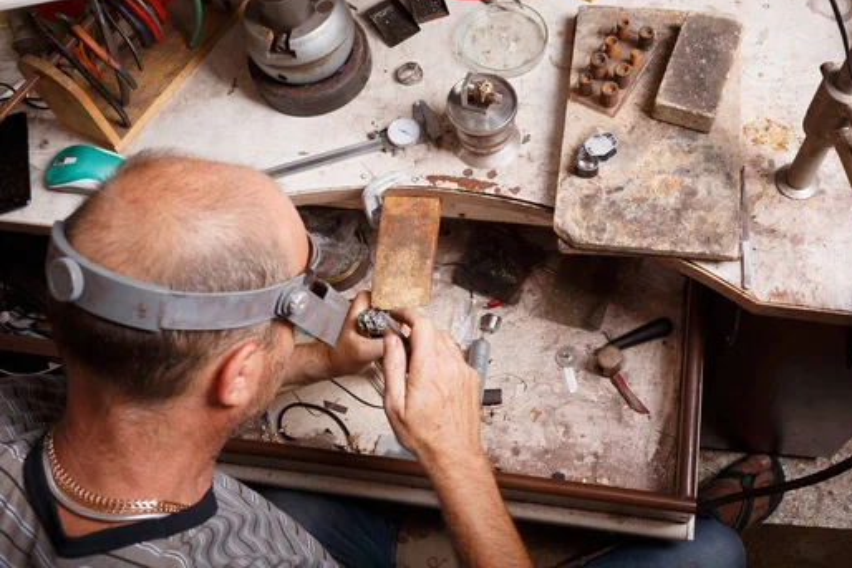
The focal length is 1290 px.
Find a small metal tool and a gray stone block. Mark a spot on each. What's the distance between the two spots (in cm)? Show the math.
Small metal tool: at (373, 144), depth: about 152.8 cm
Gray stone block: at (698, 72), depth: about 150.2 cm
Offset in the image plane: about 39.0 cm
Depth offset = 152.8 - 150.2 = 2.6 cm
Distance = sqrt(offset in the image plane^2 + depth offset^2) = sqrt(39.0^2 + 2.6^2) = 39.1 cm
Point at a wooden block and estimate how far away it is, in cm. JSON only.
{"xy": [650, 164], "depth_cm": 148.0}
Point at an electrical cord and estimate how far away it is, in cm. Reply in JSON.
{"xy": [806, 479], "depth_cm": 153.2}
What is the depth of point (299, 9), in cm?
146.2
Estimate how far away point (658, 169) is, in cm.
147.5
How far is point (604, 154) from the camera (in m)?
1.467
